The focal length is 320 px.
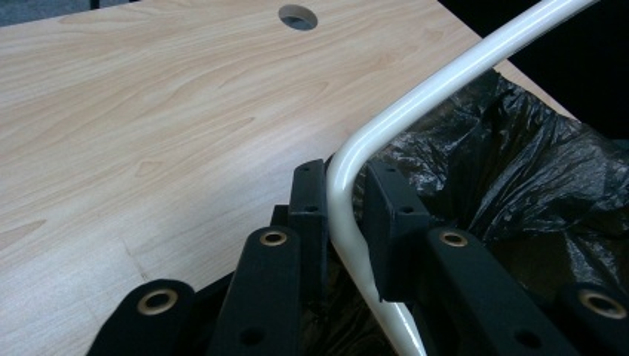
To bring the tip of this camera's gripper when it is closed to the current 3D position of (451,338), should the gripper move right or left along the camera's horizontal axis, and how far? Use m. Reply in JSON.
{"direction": "right", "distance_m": 0.017}

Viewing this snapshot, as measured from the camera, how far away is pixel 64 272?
0.207m

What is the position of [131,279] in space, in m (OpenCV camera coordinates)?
(-0.123, 0.068, 0.214)

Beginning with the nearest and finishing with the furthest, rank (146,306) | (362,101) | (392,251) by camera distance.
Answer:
1. (146,306)
2. (392,251)
3. (362,101)

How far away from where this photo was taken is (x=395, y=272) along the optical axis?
3.16 inches

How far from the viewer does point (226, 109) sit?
302 mm

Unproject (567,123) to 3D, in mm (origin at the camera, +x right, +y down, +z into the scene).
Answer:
(135, -29, 171)

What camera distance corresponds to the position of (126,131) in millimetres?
266

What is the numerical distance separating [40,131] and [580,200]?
35.7 cm

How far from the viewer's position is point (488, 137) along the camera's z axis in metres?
0.175

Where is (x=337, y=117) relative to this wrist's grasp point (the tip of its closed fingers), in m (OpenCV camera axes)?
(0.014, -0.069, 0.217)

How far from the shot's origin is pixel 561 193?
15.5 cm

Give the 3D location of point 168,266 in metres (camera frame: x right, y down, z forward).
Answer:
(-0.102, 0.061, 0.224)

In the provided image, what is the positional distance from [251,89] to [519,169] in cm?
24.5

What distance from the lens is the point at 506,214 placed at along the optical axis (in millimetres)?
161

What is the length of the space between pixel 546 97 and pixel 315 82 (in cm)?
33.7

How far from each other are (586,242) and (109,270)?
279mm

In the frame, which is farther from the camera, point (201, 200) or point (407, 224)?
point (201, 200)

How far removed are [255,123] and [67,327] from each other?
202 millimetres

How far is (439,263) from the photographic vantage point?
0.212 ft

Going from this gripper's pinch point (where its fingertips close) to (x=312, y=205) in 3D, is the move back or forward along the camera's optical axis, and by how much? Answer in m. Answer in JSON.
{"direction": "back", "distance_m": 0.032}

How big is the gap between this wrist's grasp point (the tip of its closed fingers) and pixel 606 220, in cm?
13.9

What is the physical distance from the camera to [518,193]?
162 millimetres

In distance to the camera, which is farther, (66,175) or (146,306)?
(66,175)

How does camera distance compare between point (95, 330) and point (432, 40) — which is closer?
point (95, 330)

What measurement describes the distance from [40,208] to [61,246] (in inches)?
1.33

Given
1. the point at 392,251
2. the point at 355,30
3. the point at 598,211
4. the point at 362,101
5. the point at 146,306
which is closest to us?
the point at 146,306
